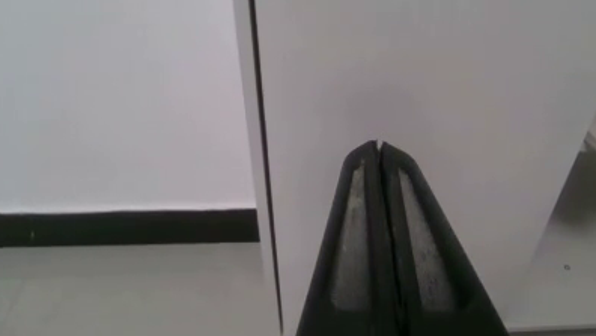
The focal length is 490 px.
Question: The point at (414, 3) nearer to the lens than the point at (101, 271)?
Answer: Yep.

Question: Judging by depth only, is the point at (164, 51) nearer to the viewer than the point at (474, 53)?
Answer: Nope.

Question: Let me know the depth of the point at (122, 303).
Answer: 664 mm, roughly.

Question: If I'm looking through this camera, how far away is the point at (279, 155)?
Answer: About 318 mm from the camera.

